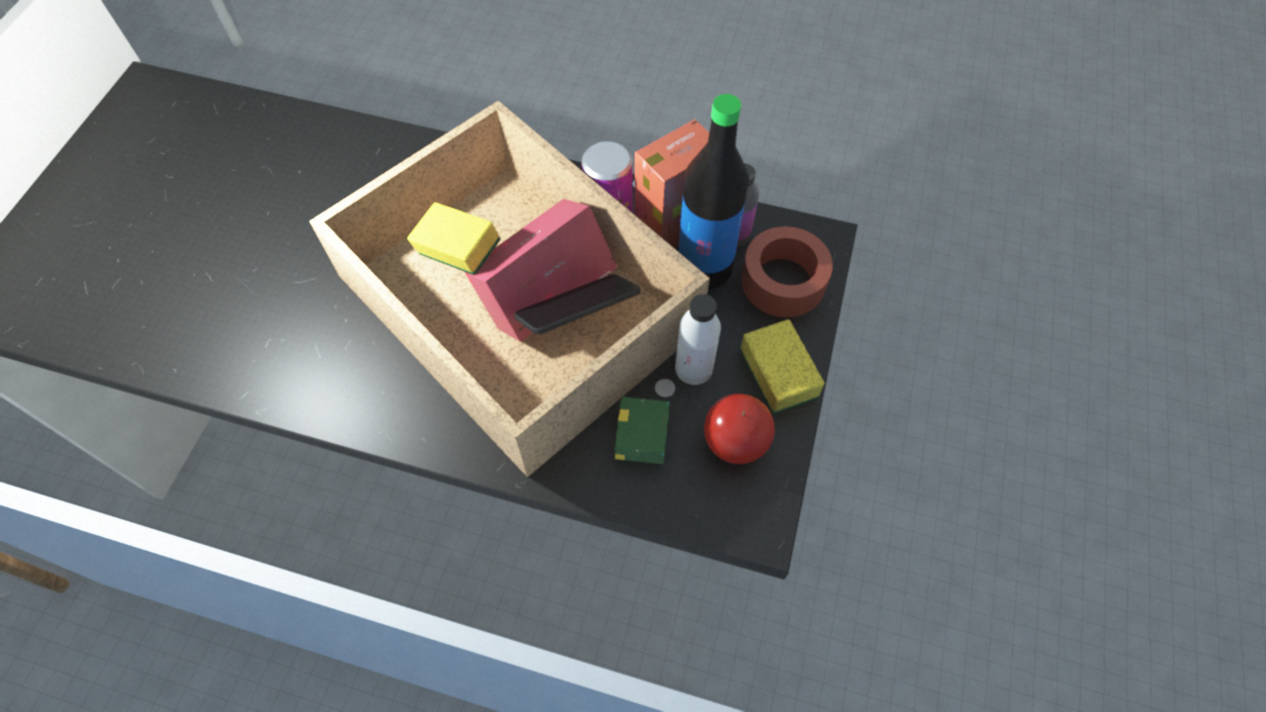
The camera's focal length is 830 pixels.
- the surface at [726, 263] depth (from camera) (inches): 43
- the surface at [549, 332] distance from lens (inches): 43
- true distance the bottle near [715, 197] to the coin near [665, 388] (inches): 10
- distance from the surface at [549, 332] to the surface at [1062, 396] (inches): 50
